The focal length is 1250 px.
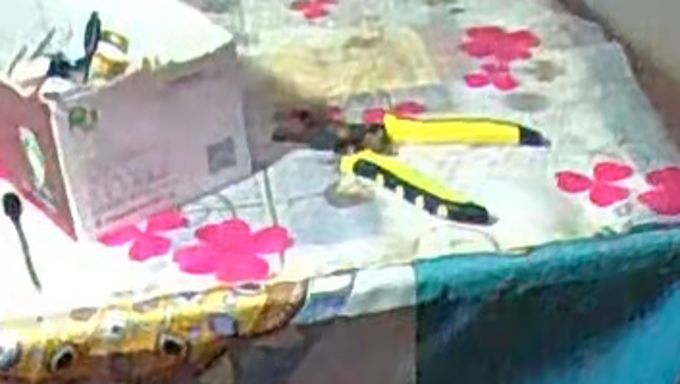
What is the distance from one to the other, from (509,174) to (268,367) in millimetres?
191

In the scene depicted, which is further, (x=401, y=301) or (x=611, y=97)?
(x=611, y=97)

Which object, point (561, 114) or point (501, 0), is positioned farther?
point (501, 0)

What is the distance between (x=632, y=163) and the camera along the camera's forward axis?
791 mm

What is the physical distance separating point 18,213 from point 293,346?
19.5 centimetres

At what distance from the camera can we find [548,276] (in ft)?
2.364

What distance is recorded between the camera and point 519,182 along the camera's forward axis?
30.44 inches

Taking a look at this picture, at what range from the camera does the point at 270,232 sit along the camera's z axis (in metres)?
0.742

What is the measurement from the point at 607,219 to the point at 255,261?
0.682 ft

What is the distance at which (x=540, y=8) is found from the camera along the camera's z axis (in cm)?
98.9

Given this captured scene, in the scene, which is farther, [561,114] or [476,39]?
[476,39]

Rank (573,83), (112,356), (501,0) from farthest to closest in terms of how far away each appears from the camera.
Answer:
(501,0), (573,83), (112,356)

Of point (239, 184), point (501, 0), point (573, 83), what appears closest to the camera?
point (239, 184)

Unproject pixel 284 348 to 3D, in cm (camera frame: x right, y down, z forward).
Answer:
(-3.1, 8.9, 71.8)

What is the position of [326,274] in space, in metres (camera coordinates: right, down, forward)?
(-0.007, 0.047, 0.710)

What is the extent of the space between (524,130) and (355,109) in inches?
4.71

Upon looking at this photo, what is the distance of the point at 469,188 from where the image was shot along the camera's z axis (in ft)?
2.505

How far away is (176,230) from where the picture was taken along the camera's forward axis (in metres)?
0.738

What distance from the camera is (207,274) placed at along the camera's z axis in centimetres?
70.5

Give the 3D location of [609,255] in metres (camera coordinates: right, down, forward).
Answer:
(0.156, 0.037, 0.720)

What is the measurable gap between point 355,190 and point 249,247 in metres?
0.080

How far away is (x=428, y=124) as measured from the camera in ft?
2.708

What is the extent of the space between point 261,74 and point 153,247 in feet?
0.644
